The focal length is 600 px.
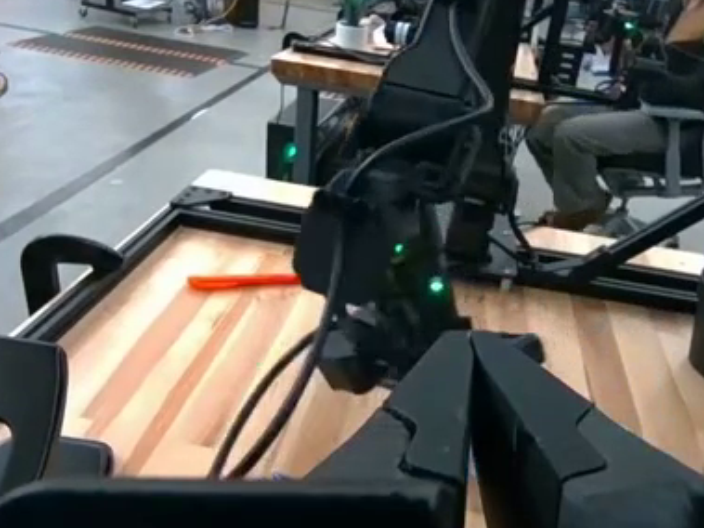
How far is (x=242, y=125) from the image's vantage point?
151.30 inches

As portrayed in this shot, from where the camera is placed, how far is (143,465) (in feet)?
1.568

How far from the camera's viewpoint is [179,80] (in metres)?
4.544

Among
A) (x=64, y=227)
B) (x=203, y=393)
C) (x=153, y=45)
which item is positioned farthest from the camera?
(x=153, y=45)

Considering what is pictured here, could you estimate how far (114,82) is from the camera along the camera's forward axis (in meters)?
4.333

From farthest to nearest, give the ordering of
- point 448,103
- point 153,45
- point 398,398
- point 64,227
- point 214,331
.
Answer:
point 153,45
point 64,227
point 214,331
point 448,103
point 398,398

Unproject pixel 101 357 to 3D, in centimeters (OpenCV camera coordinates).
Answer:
(-22.7, 8.6, 58.2)

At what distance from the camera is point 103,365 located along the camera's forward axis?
57.5 cm

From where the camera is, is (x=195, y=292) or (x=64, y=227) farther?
(x=64, y=227)

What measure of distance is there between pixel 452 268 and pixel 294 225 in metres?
0.218

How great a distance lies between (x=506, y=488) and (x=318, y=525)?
50 millimetres

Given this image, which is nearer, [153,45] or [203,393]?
[203,393]

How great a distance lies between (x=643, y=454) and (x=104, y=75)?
496.1 centimetres

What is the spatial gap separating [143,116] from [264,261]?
337.6 cm

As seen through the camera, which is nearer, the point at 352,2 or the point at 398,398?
the point at 398,398

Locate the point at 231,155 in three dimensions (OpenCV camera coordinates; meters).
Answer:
(-0.653, -0.600, 3.408)

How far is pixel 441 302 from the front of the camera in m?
0.358

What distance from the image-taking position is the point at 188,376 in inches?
22.41

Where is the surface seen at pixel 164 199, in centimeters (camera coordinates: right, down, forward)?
(-85.3, -29.7, 288.7)

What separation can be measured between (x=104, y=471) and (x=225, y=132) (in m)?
3.438

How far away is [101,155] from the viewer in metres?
3.247

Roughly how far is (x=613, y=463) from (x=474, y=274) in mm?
695

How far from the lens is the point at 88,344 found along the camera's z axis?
0.597 meters
